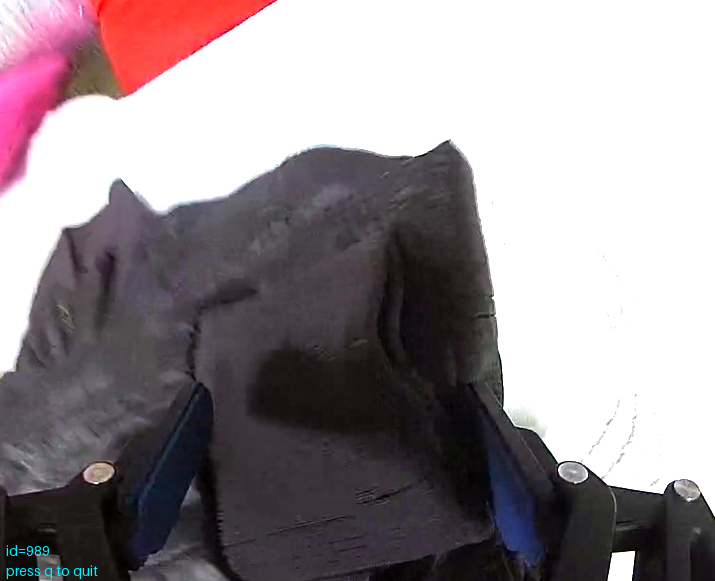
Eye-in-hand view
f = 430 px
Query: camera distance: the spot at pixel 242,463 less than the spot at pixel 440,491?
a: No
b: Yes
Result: a
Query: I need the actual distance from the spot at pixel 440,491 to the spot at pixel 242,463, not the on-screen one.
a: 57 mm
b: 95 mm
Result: a
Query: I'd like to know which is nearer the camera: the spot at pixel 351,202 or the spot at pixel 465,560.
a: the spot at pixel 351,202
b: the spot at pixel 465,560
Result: b
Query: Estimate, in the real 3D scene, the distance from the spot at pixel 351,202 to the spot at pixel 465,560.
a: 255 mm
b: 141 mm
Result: b
